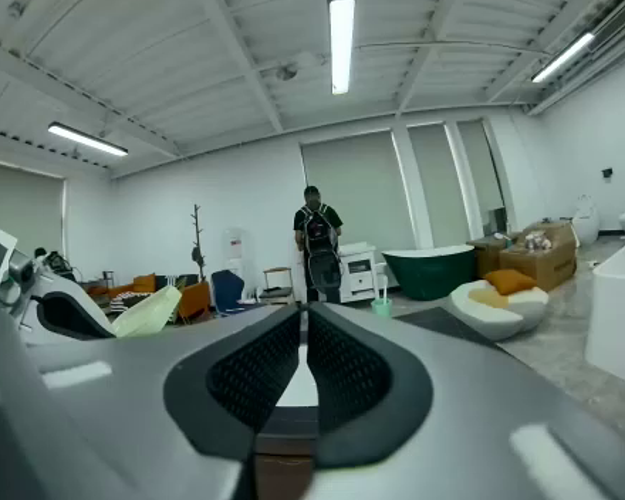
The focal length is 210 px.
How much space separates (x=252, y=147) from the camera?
3.192m

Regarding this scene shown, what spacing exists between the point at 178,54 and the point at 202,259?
2.522 m

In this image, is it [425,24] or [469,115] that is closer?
[425,24]

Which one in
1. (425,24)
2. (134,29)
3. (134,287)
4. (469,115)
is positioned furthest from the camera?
(134,287)

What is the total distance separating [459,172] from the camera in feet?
9.965

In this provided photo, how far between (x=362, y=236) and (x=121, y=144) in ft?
13.810

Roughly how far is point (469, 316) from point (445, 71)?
297.7 cm

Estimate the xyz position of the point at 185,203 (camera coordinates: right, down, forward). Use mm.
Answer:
(-2223, -725, 3364)

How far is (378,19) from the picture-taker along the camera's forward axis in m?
1.203

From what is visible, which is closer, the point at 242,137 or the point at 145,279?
the point at 242,137

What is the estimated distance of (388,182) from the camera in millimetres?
3204

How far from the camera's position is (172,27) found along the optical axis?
92.4 centimetres

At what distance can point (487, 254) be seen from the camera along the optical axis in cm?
240.8

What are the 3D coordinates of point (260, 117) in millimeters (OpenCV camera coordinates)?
(-762, -1909, 2687)

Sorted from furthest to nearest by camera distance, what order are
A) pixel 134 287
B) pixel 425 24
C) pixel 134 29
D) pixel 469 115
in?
pixel 134 287
pixel 469 115
pixel 425 24
pixel 134 29

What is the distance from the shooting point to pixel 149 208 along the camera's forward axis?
3.427 m

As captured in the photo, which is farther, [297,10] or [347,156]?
[347,156]

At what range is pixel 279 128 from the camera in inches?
110.66

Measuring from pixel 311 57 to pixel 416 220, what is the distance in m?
2.660

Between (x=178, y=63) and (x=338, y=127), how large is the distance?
2486 mm

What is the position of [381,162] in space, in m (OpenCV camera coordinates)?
(1.126, -1.360, 3.175)

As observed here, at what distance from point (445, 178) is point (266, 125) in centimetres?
303.4

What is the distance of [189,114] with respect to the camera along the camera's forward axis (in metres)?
2.234
